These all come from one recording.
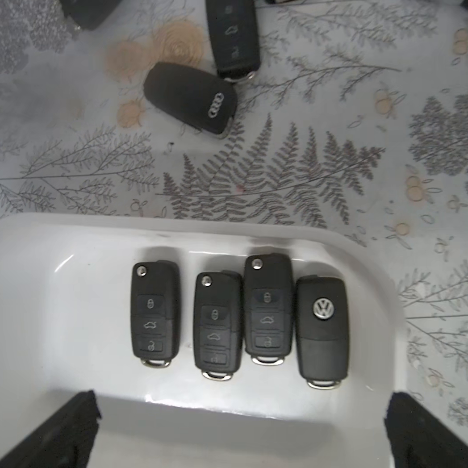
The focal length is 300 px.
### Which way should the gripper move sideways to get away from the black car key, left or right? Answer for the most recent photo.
Right

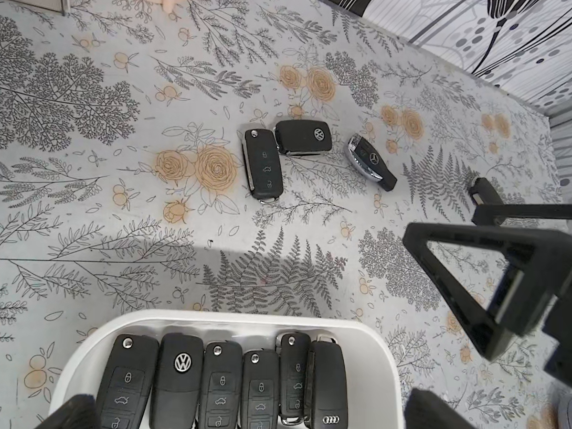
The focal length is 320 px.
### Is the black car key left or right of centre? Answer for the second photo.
Left

